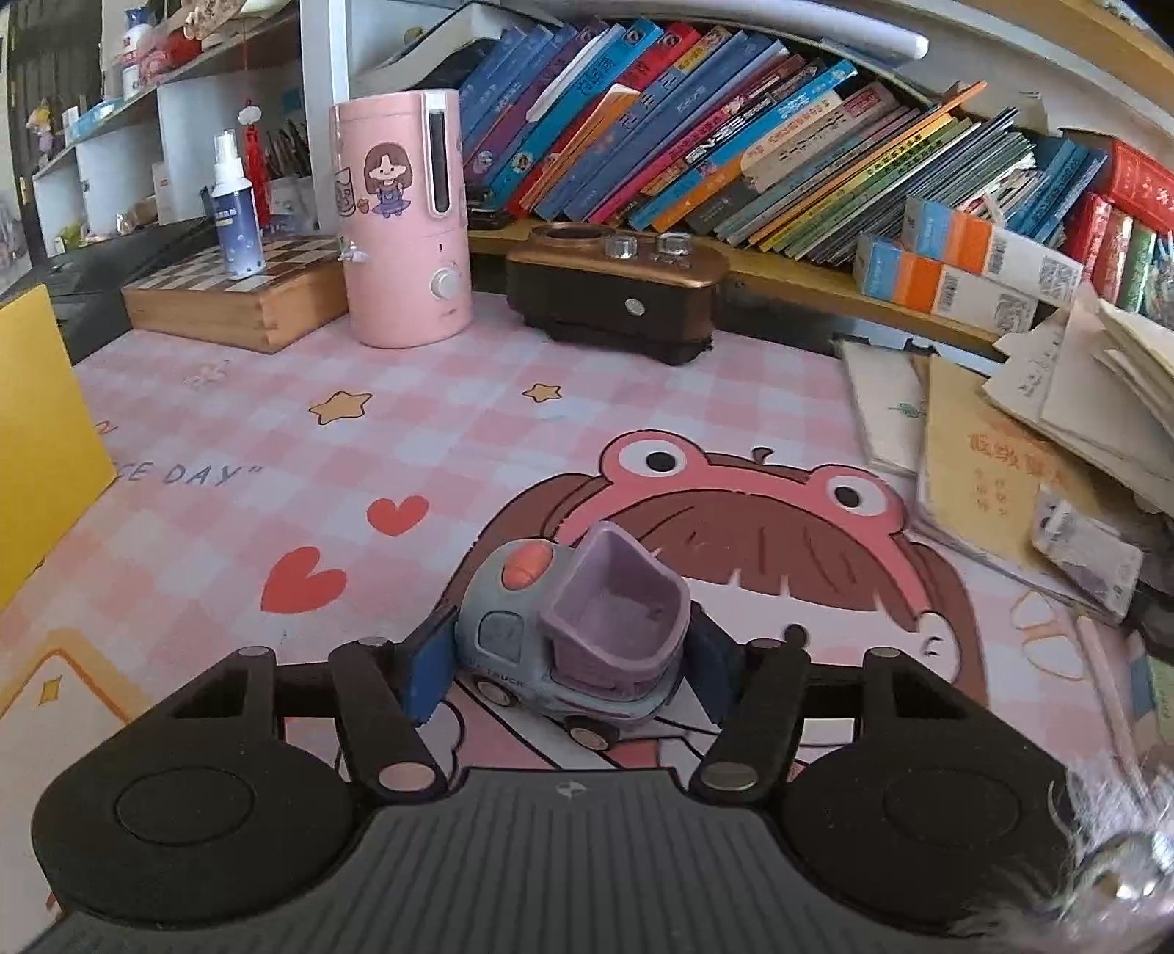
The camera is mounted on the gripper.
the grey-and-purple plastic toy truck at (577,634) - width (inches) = 2.0
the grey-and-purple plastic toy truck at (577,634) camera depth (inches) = 4.2
